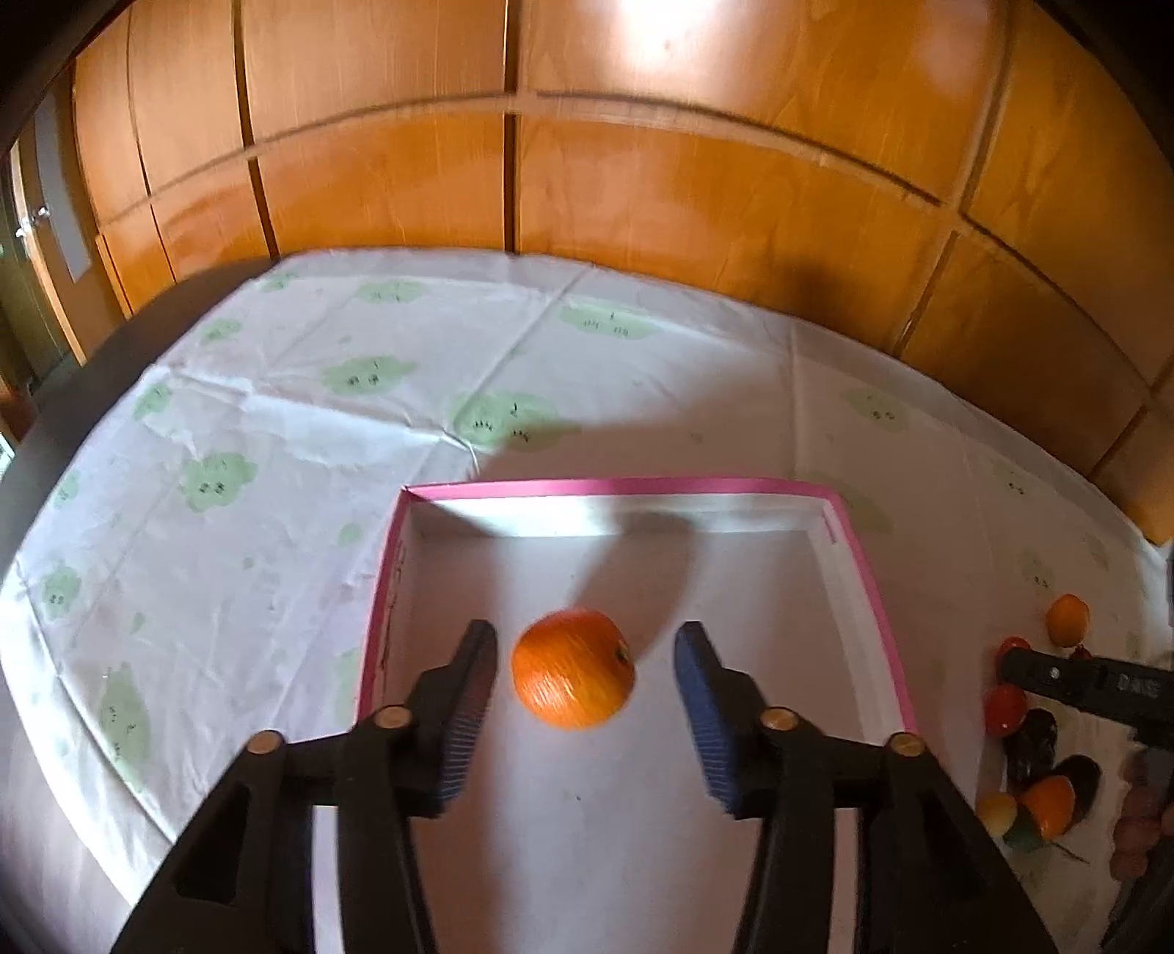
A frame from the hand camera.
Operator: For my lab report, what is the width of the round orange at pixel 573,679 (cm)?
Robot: ~3.4cm
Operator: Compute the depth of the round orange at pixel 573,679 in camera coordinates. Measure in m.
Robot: ~0.107m
